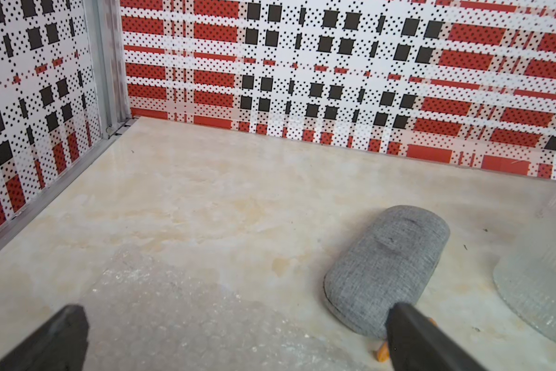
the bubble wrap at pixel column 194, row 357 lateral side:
left
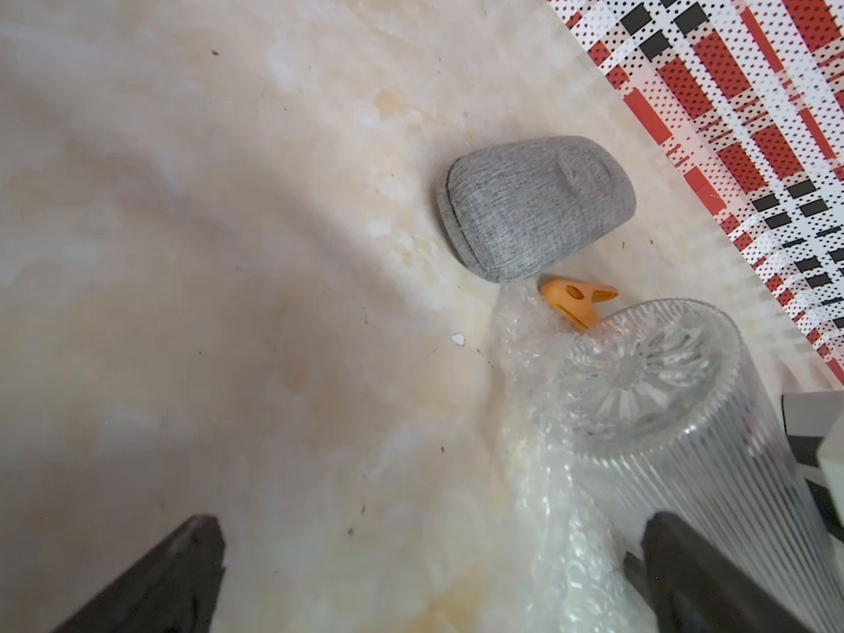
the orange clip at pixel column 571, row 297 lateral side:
right
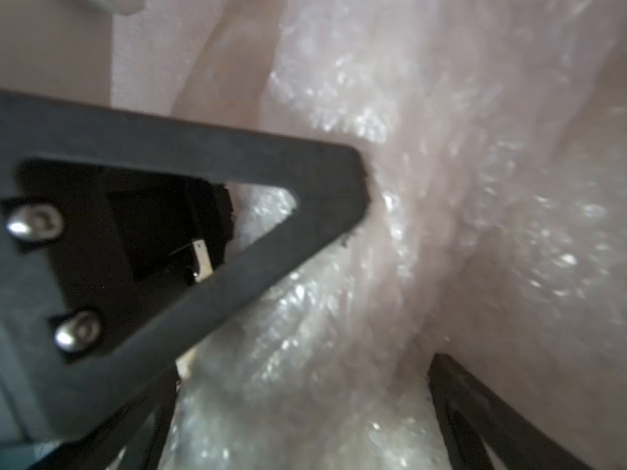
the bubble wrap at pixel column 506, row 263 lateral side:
right
